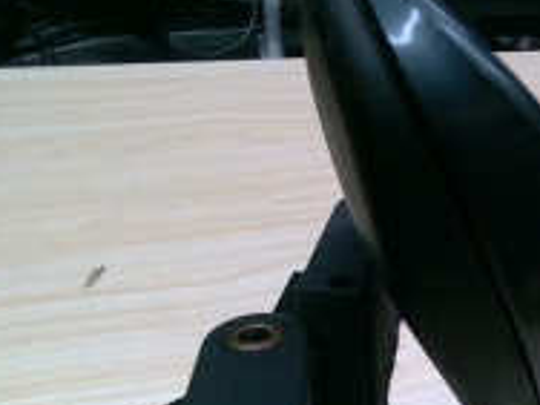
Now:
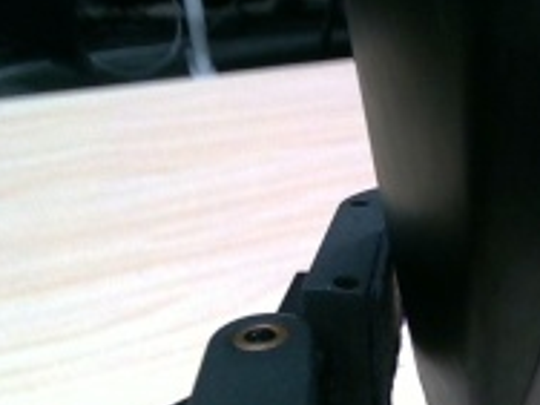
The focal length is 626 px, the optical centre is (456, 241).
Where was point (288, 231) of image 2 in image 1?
hidden
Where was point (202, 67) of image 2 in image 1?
[272, 52]
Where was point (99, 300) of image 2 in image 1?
[229, 252]
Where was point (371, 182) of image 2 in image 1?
hidden
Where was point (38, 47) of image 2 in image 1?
[123, 22]
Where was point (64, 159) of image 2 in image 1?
[192, 122]
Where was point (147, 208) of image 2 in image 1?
[269, 173]
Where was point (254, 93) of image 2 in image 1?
hidden
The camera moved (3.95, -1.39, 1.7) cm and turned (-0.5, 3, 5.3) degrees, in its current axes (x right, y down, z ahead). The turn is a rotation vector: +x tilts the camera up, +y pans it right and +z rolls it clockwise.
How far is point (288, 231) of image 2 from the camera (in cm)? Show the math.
Match in image 1: hidden, so can't triangulate
Depth by eye ≈ 35.2 cm
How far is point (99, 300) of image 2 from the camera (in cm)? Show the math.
Match in image 1: (229, 252)
Lens distortion: small
Without the rotation = (229, 252) rotated by (0.5, -3, -5.3) degrees = (193, 270)
Shift in x = 193 - 99 = 94 px
Pixels from centre = 193 - 456 = -263 px
Depth = (focal length · move right - pixels from centre · move ahead) / shift = (626 · 3.95 - (-263) · 1.7) / 94 = (2472.7 - (-447.1)) / 94 = 2919.8 / 94 = 31.1 cm
